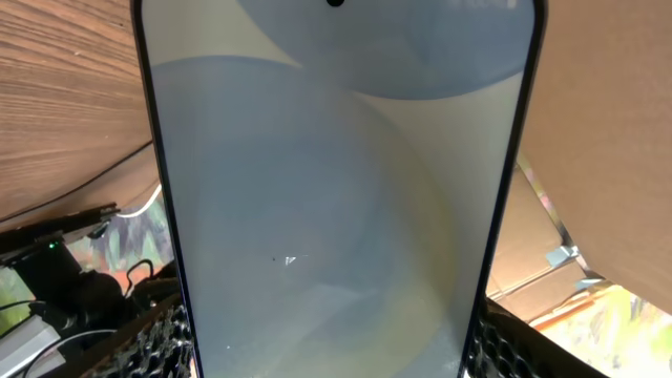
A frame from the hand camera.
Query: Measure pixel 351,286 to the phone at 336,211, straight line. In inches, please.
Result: 0.8 inches
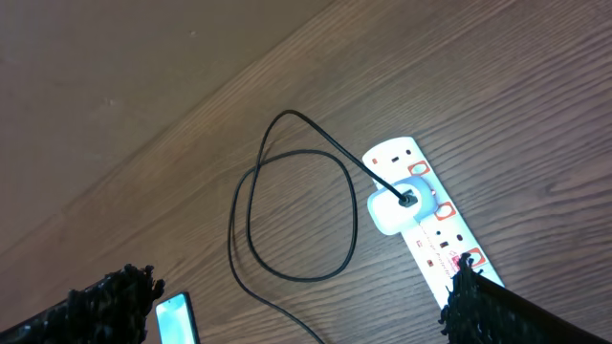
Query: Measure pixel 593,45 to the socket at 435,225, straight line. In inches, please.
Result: 9.8 inches
